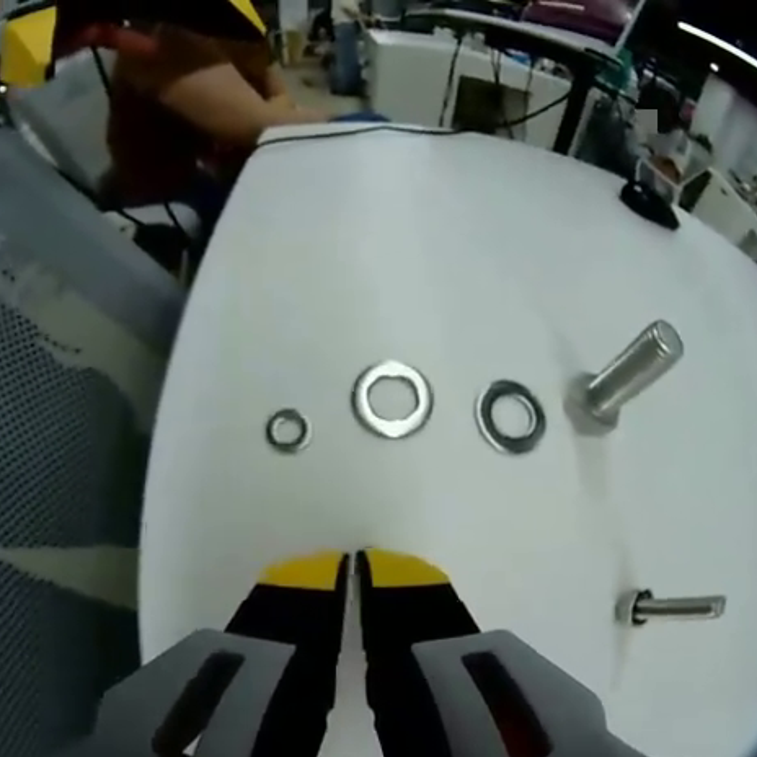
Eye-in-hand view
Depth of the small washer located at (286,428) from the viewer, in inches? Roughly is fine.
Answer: 6 in
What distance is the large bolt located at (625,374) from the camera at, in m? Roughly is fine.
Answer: 0.11 m
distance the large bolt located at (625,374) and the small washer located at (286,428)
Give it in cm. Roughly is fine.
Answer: 15 cm
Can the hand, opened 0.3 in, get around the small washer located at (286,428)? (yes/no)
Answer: No
